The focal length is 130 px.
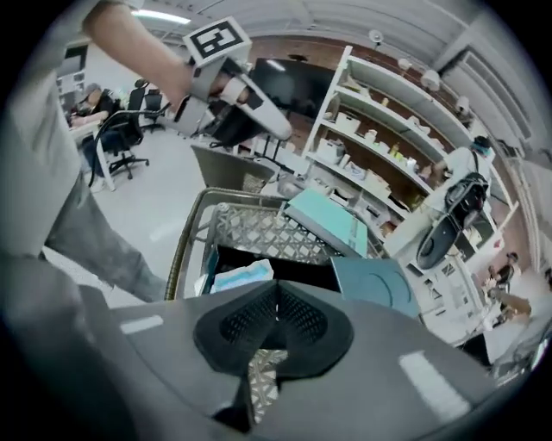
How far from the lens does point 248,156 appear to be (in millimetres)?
2458

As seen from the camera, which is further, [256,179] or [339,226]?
[256,179]

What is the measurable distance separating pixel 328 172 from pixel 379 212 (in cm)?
109.6

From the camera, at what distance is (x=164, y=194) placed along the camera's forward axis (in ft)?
3.598

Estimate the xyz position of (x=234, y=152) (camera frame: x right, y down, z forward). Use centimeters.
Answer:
(-77.2, -114.0, 208.3)

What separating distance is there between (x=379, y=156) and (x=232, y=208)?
7.189 feet

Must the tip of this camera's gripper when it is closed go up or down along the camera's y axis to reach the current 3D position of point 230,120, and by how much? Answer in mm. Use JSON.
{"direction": "up", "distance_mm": 195}

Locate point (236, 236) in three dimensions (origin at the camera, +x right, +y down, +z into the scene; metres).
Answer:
(-0.097, 0.044, 0.295)

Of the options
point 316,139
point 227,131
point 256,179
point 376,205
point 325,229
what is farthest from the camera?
point 316,139

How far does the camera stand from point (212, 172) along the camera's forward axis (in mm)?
651

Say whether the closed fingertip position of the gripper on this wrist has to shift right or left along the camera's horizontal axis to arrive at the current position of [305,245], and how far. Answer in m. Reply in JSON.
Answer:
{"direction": "right", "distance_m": 0.081}

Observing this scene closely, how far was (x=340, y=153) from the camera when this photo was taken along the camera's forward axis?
4.313ft

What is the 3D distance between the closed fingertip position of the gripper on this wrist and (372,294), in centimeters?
21.4

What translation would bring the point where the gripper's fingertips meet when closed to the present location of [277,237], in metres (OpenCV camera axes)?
(0.005, -0.002, 0.226)

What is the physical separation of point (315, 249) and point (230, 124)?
1.090 ft

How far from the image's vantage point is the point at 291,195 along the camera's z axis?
165.7 cm

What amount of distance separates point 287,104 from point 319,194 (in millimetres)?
1779

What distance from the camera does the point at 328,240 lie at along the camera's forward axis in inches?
13.68

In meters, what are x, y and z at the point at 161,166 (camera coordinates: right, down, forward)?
(-1.572, -0.690, 1.340)

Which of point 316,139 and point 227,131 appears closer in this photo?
point 227,131

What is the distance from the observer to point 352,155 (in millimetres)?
1734

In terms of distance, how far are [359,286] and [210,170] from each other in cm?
77.7

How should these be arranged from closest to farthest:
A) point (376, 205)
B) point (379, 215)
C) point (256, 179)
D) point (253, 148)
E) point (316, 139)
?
1. point (256, 179)
2. point (379, 215)
3. point (376, 205)
4. point (316, 139)
5. point (253, 148)

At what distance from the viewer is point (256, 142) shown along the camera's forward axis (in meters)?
2.381

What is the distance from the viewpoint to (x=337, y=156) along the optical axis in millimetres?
1350

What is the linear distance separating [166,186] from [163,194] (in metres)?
0.141

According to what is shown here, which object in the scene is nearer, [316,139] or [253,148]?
[316,139]
